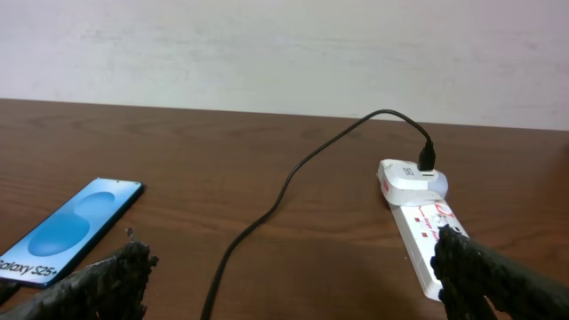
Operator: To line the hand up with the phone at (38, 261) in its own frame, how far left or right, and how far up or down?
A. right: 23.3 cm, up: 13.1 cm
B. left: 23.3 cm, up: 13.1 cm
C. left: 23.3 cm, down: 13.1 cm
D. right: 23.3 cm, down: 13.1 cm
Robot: C
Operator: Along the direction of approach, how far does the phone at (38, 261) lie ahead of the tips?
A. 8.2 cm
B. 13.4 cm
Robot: B
